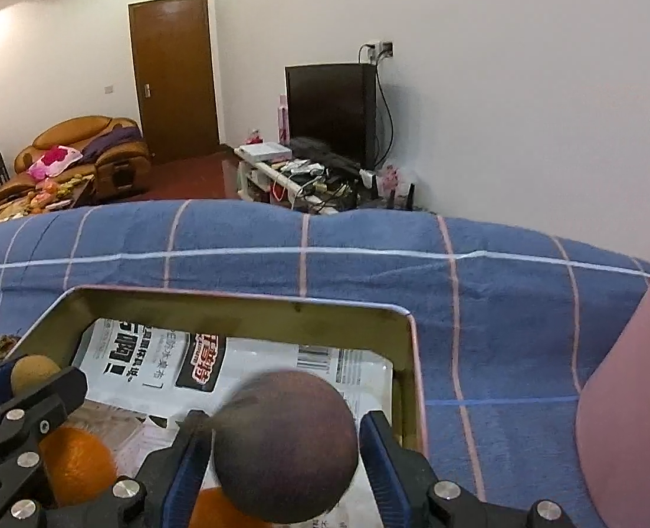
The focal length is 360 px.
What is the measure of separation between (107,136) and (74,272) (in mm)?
3556

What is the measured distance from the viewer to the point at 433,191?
1357 millimetres

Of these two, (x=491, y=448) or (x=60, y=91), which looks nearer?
(x=491, y=448)

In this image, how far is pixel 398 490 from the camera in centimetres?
7.0

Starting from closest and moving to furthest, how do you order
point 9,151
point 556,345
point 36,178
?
point 556,345 < point 36,178 < point 9,151

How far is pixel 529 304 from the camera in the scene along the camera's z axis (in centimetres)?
20.1

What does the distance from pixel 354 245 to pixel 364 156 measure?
132.8 cm

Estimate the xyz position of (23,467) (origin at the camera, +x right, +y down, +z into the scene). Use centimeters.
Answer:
(-7.9, 5.0, 5.9)

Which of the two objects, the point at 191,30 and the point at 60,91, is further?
the point at 191,30

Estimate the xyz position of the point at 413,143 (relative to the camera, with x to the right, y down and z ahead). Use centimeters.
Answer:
(36.4, -49.7, 139.1)

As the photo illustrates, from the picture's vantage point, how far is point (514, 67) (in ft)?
2.879

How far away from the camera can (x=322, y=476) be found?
0.080m

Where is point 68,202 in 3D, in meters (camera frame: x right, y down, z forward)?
(-1.317, -0.384, 1.546)

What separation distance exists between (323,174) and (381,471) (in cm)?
157.7

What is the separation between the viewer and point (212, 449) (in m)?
0.087

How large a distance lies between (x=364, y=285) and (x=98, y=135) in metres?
3.892

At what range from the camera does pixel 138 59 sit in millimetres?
3243

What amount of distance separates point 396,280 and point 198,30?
4.499 meters

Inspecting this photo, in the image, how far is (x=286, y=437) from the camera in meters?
0.081

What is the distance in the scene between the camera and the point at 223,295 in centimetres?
18.2

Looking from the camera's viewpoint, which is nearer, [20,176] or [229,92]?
[20,176]

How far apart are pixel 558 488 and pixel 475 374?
8.4cm

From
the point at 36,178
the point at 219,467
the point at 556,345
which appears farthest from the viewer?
the point at 36,178
